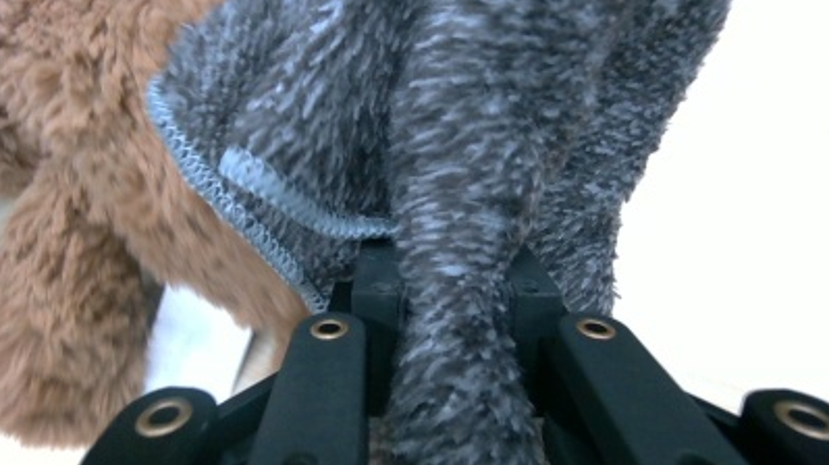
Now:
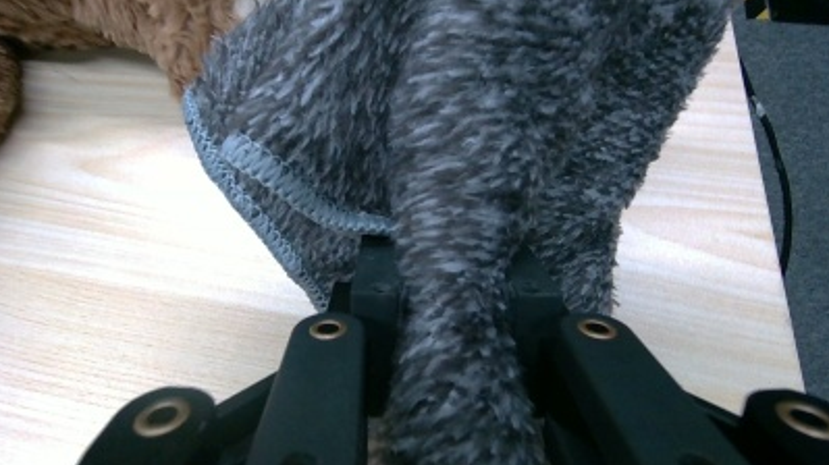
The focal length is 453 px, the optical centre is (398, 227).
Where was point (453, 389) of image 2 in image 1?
moved
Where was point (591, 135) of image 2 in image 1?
moved
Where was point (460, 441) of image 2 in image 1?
moved
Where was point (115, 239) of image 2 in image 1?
hidden
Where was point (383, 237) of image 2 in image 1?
moved
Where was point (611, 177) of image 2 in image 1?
moved
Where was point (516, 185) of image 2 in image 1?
moved
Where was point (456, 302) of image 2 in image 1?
moved
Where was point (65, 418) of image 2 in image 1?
out of view
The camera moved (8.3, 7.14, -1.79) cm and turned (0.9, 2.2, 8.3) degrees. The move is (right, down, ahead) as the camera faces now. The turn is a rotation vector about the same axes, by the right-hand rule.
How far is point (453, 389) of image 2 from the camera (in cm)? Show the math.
Match in image 1: it moved, so can't triangulate
Depth by eye ≈ 7.0 cm
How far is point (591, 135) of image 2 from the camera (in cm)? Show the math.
Match in image 1: it moved, so can't triangulate
Depth by eye ≈ 9.5 cm
